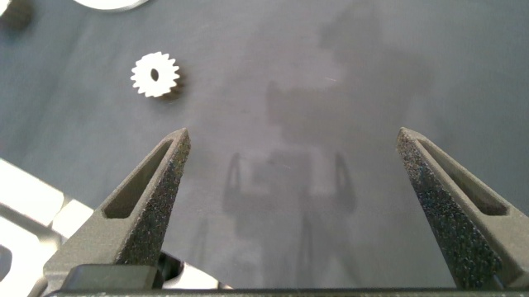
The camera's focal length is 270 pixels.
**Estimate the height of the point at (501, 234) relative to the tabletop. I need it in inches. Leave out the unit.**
7.9

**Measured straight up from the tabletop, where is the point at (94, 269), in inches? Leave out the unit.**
8.5

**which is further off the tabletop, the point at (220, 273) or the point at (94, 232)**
point at (94, 232)

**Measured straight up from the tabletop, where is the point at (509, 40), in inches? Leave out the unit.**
0.0

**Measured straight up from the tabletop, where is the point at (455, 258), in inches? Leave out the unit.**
7.3

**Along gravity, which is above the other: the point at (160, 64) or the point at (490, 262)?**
point at (490, 262)

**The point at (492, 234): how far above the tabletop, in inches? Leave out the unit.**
7.9

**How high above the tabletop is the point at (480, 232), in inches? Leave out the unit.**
7.8

